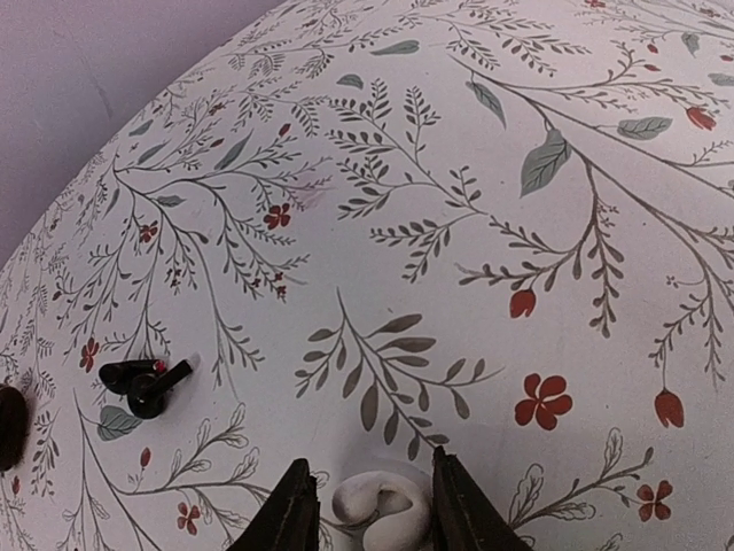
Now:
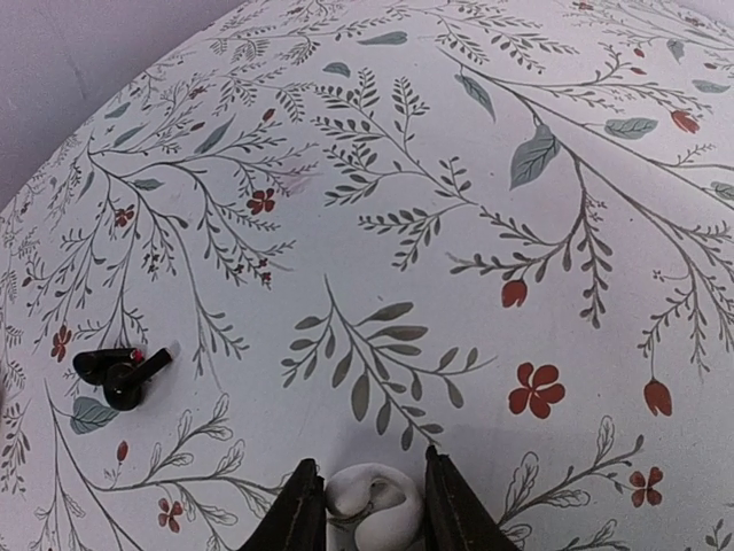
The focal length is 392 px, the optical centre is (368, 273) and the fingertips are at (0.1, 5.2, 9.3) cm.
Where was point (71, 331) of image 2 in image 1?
[99, 343]
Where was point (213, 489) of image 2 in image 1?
[229, 494]
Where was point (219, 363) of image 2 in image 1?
[236, 374]
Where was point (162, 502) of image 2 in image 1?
[181, 506]
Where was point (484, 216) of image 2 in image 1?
[494, 225]
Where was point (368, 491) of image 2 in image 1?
[375, 498]
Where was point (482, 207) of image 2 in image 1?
[491, 216]
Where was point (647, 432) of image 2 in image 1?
[657, 444]
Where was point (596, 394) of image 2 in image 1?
[605, 405]
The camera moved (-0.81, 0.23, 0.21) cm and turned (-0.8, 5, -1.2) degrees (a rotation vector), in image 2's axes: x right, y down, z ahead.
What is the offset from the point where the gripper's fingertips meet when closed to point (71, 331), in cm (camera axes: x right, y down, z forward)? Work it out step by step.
In image 1: (99, 343)
Lens distortion: too large to triangulate
Depth by eye ≈ 15.3 cm
Right of the camera ≈ -14.6 cm
Down from the camera ≈ 2.8 cm
From the fingertips = (right, down, depth) - fingertips = (-14.6, 2.8, 15.3) - (0.1, 5.2, 9.3) = (-14.7, -2.4, 6.0) cm
Between the fingers? no
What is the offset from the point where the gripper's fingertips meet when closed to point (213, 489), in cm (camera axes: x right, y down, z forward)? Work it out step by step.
In image 1: (229, 494)
Lens distortion: noticeable, but triangulation still works here
Without the rotation = (229, 494) rotated by (0.8, -5, 1.2) degrees = (186, 491)
Disparity in x = 186 - 213 = -27 px
Pixels from centre = 186 - 368 = -182 px
Depth = (focal length · move right - pixels from centre · move ahead) / disparity = (392 · (-0.81) - (-182) · 0.21) / (-27) = (-317.52 - (-38.22)) / (-27) = -279.3 / (-27) = 10.3 cm
Right of the camera ≈ -4.9 cm
Down from the camera ≈ 6.7 cm
From the fingertips = (right, down, depth) - fingertips = (-4.9, 6.7, 10.3) - (0.1, 5.2, 9.3) = (-5.0, 1.5, 1.0) cm
Between the fingers? no
